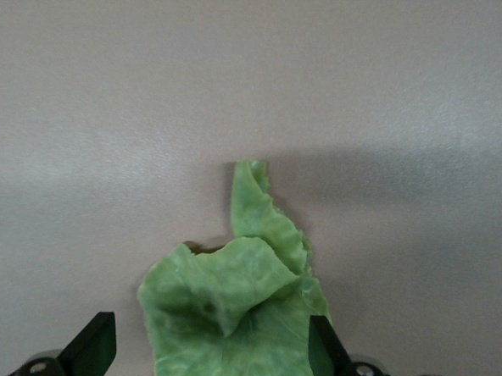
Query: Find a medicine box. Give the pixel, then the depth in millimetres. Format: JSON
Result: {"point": null, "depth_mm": null}
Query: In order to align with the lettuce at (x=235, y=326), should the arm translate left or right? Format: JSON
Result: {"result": "right"}
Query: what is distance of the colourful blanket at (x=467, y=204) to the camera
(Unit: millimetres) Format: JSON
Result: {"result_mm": null}
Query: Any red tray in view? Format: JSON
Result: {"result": false}
